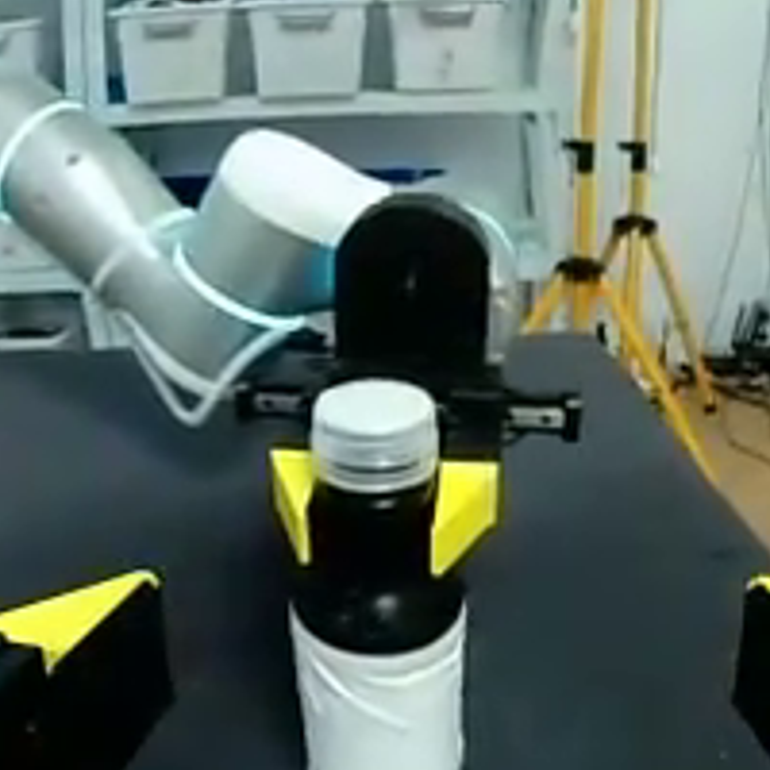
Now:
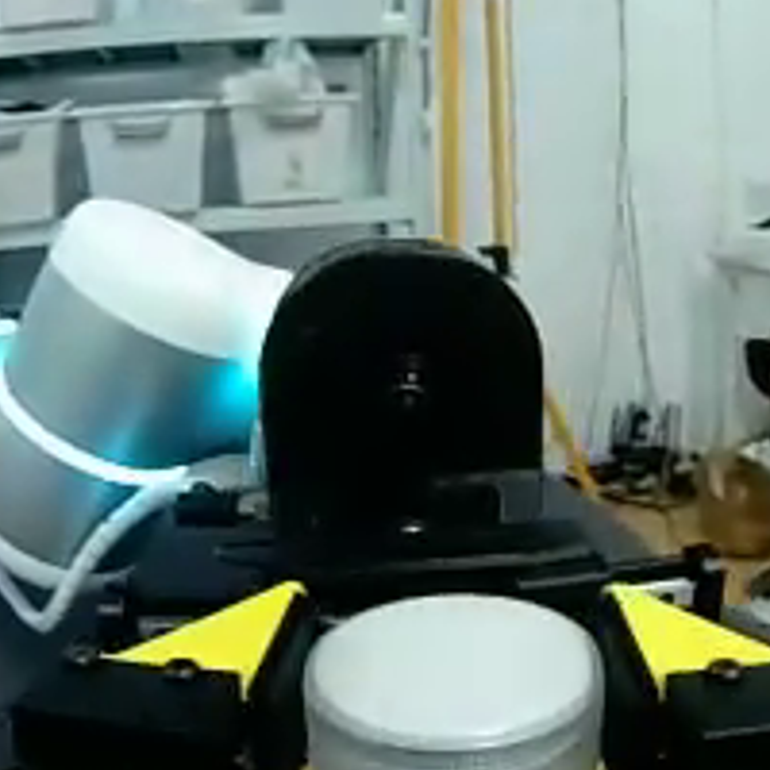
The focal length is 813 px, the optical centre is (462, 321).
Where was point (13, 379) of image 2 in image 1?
[188, 251]
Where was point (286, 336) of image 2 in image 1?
[347, 249]
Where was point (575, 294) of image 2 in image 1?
[711, 195]
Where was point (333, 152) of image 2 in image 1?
[483, 46]
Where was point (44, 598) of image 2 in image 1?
[195, 402]
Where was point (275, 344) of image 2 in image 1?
[341, 252]
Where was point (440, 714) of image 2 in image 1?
[341, 414]
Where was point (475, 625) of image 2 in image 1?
[373, 390]
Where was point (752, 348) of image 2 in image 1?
out of view
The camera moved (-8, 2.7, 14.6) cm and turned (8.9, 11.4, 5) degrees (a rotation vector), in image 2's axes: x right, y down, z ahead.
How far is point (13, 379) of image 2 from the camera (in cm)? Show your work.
Same point in image 1: (188, 251)
Lens distortion: too large to triangulate
Depth by eye ≈ 30.7 cm
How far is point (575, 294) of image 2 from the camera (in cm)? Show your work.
Same point in image 1: (711, 195)
Lens distortion: too large to triangulate
Depth by eye ≈ 233.1 cm
